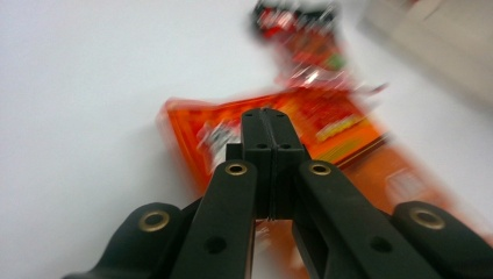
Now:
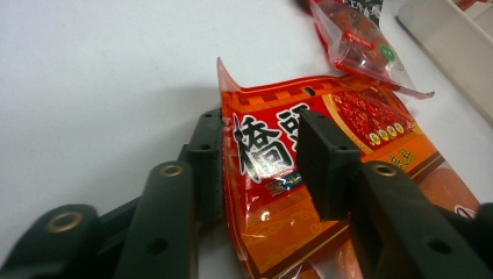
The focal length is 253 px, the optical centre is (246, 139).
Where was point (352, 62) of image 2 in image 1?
[304, 77]
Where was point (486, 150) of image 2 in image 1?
[455, 126]
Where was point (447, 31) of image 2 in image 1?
[402, 29]
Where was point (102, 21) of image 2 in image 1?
[112, 89]
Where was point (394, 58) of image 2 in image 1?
[346, 64]
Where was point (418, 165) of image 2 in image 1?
[361, 148]
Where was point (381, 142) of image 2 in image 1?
[327, 138]
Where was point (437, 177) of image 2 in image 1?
[379, 155]
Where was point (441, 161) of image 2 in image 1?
[385, 141]
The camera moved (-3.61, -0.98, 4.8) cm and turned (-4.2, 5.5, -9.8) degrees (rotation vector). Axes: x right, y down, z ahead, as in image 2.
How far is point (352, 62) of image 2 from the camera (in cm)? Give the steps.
In image 1: (304, 77)
Lens distortion: small
Corrected for the turn = (304, 77) rotated by (4.2, -5.5, 9.8) degrees = (291, 67)
Parallax in x = 291 − 352 = -61 px
Pixels from centre = 291 − 246 = 45 px
Depth = (focal length × move right − pixels from centre × move ahead) / parallax = (253 × (-3.61) − 45 × 4.8) / (-61) = (-913.33 − 216) / (-61) = -1129.33 / (-61) = 18.5 cm
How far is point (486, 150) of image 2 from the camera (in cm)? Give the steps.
In image 1: (455, 126)
Lens distortion: small
Corrected for the turn = (455, 126) rotated by (4.2, -5.5, 9.8) degrees = (418, 140)
Parallax in x = 418 − 486 = -68 px
Pixels from centre = 418 − 246 = 172 px
Depth = (focal length × move right − pixels from centre × move ahead) / parallax = (253 × (-3.61) − 172 × 4.8) / (-68) = (-913.33 − 825.6) / (-68) = -1738.93 / (-68) = 25.6 cm
